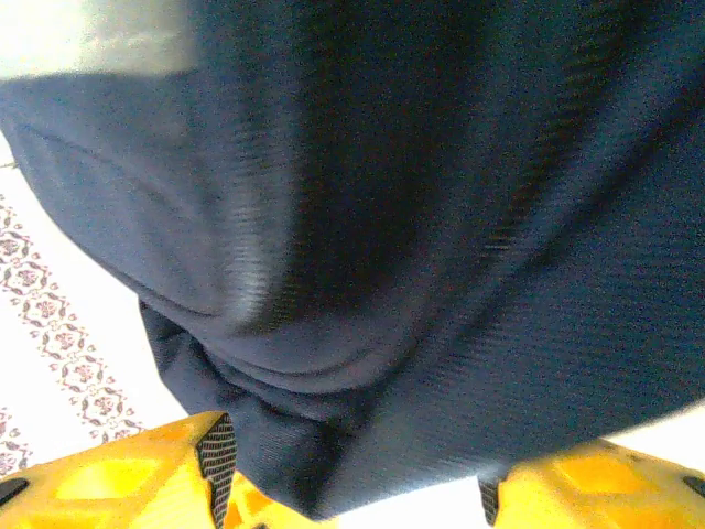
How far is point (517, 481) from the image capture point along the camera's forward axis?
7.3 cm

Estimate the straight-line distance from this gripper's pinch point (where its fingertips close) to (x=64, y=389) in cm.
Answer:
72.3

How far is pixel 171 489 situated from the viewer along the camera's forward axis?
0.067 meters

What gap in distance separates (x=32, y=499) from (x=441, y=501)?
227 millimetres

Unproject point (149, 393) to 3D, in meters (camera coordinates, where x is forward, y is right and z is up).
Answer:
(0.703, -0.332, -0.204)

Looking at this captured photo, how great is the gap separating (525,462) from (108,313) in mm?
787

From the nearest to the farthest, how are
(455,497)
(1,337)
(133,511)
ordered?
1. (133,511)
2. (455,497)
3. (1,337)

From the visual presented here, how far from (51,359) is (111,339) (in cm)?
8.6

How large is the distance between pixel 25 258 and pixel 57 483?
80.1 centimetres

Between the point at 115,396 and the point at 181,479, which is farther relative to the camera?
the point at 115,396

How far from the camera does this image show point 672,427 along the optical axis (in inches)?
5.36

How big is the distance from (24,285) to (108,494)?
0.773m

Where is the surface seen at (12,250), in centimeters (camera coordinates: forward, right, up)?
(69.2, -54.9, 3.0)

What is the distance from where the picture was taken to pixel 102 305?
0.723m

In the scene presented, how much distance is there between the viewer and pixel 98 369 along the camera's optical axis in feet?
2.240

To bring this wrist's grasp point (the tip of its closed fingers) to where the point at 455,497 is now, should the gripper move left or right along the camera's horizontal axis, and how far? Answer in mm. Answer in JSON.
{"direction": "right", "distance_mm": 54}

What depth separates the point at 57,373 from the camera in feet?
2.147

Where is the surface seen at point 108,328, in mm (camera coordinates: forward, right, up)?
(713, -405, -99)

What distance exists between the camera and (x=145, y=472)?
0.071 m

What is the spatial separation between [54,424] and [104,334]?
5.79 inches

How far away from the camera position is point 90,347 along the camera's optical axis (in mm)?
690

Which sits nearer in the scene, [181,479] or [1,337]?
[181,479]

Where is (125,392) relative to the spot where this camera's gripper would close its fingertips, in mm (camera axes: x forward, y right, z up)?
(594, -365, -162)

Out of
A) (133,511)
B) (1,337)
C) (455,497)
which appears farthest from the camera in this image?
(1,337)

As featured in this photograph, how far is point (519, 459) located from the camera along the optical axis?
0.229 feet

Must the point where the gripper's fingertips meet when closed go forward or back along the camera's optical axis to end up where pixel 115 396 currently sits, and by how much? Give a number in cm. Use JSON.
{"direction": "forward", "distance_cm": 58.5}

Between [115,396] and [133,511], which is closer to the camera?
[133,511]
